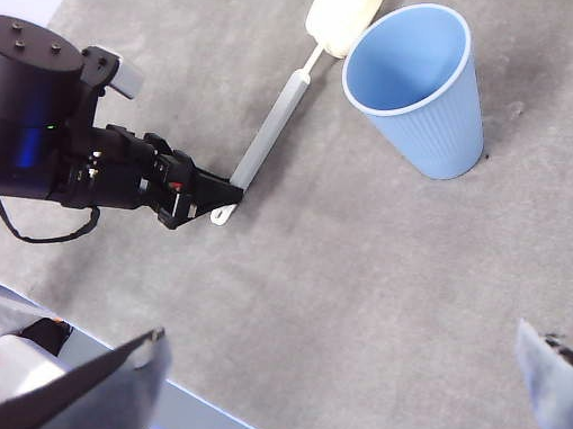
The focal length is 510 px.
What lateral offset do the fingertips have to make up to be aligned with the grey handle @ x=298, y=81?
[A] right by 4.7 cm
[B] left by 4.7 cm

B

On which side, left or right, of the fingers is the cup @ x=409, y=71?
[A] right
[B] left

A

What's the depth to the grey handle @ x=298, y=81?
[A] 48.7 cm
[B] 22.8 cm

A

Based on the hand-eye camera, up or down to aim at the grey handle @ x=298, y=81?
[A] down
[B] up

B

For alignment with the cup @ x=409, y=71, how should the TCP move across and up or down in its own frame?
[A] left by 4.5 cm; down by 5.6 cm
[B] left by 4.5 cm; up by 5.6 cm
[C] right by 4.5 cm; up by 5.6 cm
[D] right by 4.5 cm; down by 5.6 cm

C

